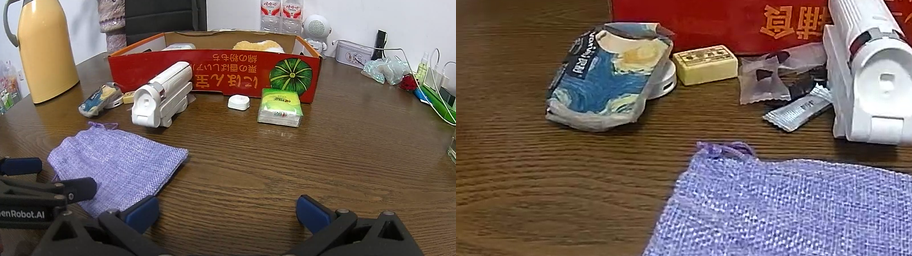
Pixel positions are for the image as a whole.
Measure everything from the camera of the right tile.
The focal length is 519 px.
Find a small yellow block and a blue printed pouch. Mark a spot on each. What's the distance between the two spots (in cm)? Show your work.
Small yellow block: at (705, 64), depth ≈ 27.0 cm
Blue printed pouch: at (607, 78), depth ≈ 24.1 cm
Gap in the image plane ≈ 4.8 cm
Depth gap = 27.0 - 24.1 = 2.9 cm
Total distance = sqrt(gap in the image plane^2 + depth gap^2) = sqrt(4.8^2 + 2.9^2) = 5.6 cm
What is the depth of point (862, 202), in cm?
18.7
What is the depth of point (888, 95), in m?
0.204
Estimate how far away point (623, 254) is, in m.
0.179
